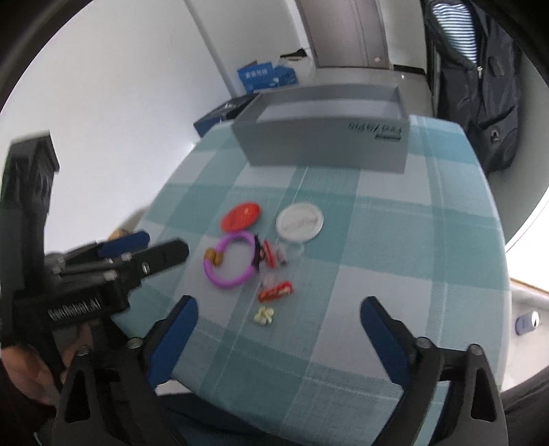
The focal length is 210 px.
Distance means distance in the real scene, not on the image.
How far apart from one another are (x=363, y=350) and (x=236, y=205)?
18.6 cm

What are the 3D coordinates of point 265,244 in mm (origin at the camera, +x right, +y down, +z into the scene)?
(-12, 5, 166)

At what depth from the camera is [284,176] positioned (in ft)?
0.748

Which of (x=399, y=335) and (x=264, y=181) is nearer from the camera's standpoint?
(x=399, y=335)

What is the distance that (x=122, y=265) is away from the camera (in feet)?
0.306

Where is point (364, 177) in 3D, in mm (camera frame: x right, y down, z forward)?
(85, -61, 195)

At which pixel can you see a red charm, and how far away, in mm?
(276, 291), 147 mm

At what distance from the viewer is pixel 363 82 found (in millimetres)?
1333

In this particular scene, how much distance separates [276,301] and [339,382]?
0.078 meters

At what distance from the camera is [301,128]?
0.182 m

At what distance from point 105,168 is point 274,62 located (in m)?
1.524

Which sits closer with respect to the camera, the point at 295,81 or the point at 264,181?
the point at 264,181

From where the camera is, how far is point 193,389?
5.18 inches

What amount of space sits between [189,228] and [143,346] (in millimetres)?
184

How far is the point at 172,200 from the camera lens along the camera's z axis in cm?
27.2

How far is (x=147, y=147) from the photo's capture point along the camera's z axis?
2.637ft

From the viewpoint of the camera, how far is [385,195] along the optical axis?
0.178m

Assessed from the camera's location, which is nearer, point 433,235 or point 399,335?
point 399,335
